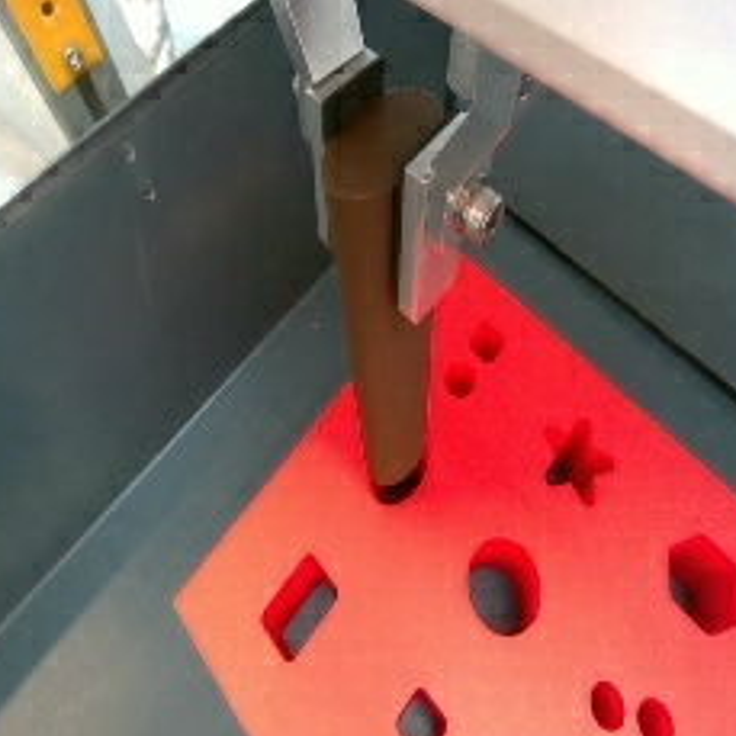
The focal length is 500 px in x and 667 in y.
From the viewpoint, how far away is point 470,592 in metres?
0.288

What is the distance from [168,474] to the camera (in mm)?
334

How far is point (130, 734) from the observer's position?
27.7 centimetres

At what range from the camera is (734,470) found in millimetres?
312

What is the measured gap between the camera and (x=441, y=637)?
0.792 feet

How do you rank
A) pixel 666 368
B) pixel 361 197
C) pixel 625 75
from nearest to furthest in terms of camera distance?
pixel 625 75 → pixel 361 197 → pixel 666 368

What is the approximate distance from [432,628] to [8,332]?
0.793 feet

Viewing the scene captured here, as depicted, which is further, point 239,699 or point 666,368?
point 666,368

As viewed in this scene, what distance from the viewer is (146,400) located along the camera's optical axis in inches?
12.59

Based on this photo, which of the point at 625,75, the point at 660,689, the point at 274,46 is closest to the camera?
the point at 625,75

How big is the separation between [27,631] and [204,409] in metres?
0.144

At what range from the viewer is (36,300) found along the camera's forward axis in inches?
10.09

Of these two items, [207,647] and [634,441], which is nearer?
[207,647]

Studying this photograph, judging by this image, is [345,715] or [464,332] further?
[464,332]

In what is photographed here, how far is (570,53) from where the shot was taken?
6.9cm

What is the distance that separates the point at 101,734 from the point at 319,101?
29.1 centimetres

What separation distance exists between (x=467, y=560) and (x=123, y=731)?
0.671 ft

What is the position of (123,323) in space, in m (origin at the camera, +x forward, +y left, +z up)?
(0.293, 0.145, 0.020)

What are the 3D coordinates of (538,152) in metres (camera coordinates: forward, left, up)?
(0.371, -0.126, 0.120)

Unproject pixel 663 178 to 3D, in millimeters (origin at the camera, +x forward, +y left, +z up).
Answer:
(328, -193, 93)

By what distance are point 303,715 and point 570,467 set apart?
0.588 feet

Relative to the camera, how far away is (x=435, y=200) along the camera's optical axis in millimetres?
112

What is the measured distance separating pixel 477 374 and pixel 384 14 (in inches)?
7.45
